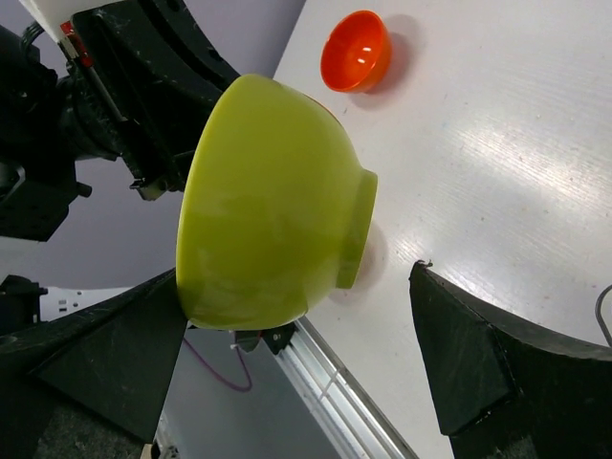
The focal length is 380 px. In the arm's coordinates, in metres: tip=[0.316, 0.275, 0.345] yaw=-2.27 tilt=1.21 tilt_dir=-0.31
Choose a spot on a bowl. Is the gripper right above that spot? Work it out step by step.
Bowl: pixel (268, 206)
Spot straight below the gripper: (540, 284)
Offset right in the picture: about 0.019 m (measured parallel to the ground, though from here the point appears left of the landing spot)
Offset up in the picture: about 0.020 m
Picture right, in the arm's axes = (cos(yaw), sin(yaw)) = (cos(-2.27), sin(-2.27)) = (-0.644, -0.765)
Picture up, in the arm's axes = (-sin(yaw), cos(yaw)) = (0.765, -0.644)
Move = offset right * picture right + offset up * picture up = 0.019 * (-0.644, -0.765) + 0.020 * (0.765, -0.644) = (0.003, -0.027) m
Target = tip + move = (0.316, 0.275) + (0.003, -0.027) = (0.319, 0.248) m
Length of the move = sqrt(0.003^2 + (-0.027)^2) = 0.027 m
Lined up (within 0.02 m)? 0.027 >= 0.02, so no
